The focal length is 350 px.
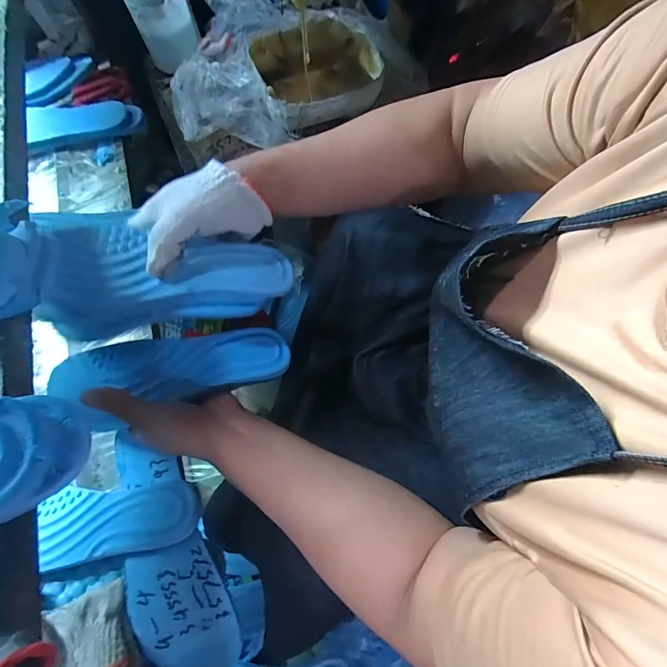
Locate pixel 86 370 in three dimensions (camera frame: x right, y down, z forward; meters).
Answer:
(-0.239, 0.036, 0.336)

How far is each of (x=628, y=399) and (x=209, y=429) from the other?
11.32 inches

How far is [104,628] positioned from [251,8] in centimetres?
76.6

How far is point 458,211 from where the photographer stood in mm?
486

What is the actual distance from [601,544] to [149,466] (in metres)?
0.391

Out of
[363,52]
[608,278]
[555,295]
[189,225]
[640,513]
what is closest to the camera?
[640,513]

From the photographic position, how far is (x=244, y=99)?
1.558ft

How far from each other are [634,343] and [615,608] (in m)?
0.118

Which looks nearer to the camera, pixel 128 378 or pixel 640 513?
pixel 640 513

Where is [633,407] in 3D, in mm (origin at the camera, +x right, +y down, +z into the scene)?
(143, 36, 166)

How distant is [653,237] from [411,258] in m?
0.289

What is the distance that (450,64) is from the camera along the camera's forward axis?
20.23 inches

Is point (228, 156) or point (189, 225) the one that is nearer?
point (189, 225)

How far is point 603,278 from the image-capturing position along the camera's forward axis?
0.645 feet

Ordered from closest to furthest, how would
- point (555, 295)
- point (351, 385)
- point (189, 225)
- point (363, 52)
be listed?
point (555, 295) < point (189, 225) < point (351, 385) < point (363, 52)

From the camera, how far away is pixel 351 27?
19.02 inches

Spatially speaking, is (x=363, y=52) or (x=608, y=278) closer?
(x=608, y=278)

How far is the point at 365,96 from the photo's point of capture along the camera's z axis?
502mm

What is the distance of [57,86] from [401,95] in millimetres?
566

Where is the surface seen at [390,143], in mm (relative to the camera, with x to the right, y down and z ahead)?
(53, -177, 325)

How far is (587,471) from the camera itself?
170mm

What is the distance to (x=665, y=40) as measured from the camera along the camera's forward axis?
178 mm

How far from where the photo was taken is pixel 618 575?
0.143 m
